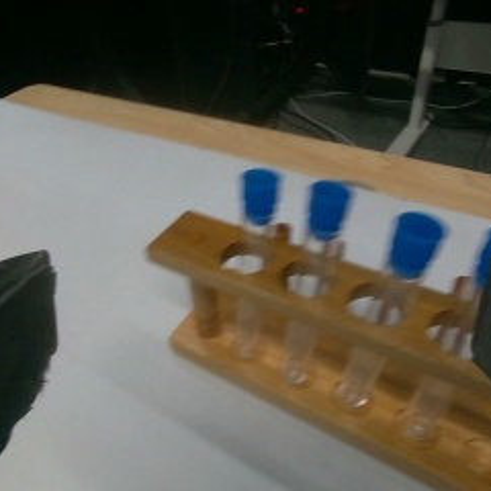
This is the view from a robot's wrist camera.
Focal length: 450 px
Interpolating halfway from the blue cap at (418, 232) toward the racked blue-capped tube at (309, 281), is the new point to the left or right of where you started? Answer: left
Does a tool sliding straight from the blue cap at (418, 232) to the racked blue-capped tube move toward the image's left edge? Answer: yes
